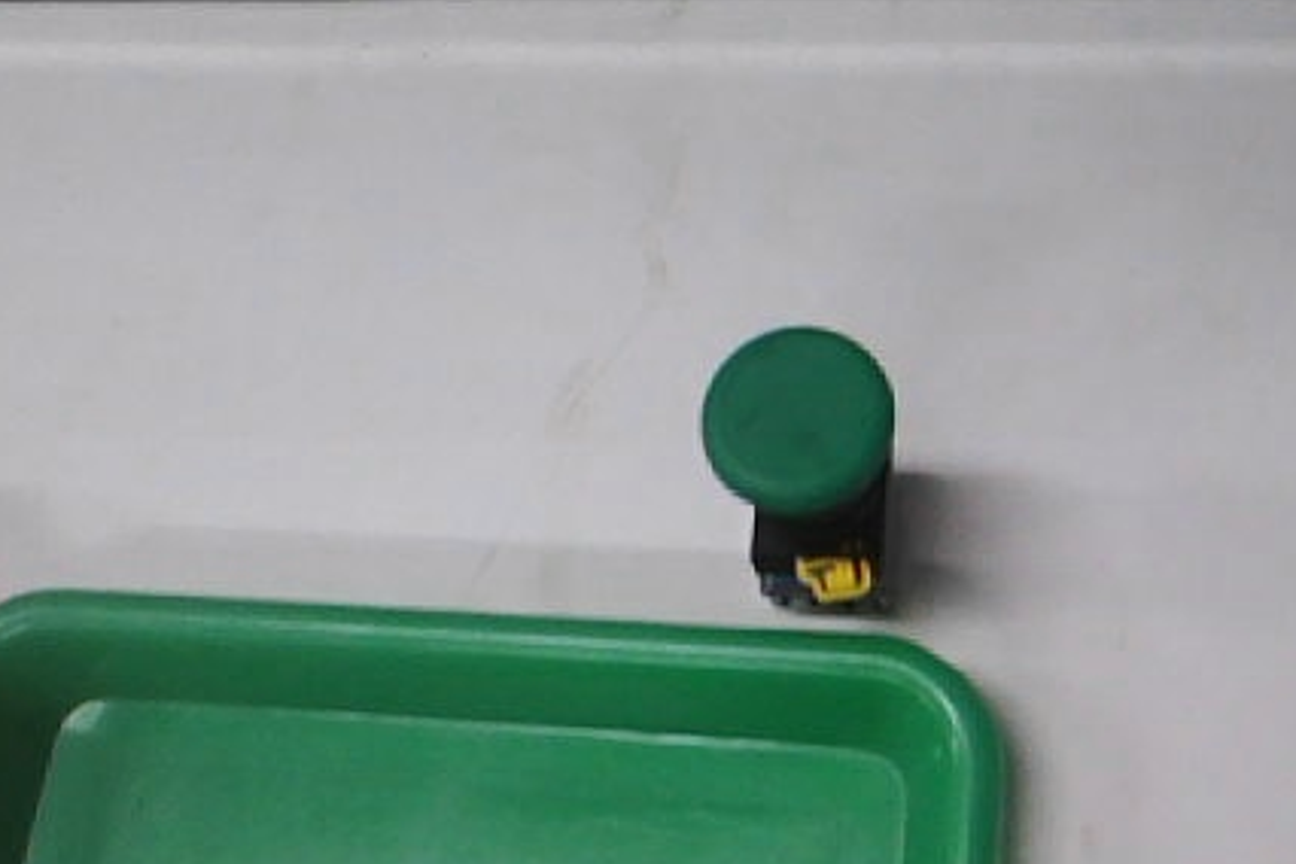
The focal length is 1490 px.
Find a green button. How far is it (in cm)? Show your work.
Pixel: (798, 424)
Edge pixels: (704, 421), (892, 421)
Apparent size = 892 - 704 = 188 px
True size ≈ 3.7 cm
Depth = focal length × true size / apparent size = 1490 × 3.7 / 188 = 29.3 cm
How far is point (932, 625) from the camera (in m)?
0.359
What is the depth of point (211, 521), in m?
0.391
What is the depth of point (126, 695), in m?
0.375
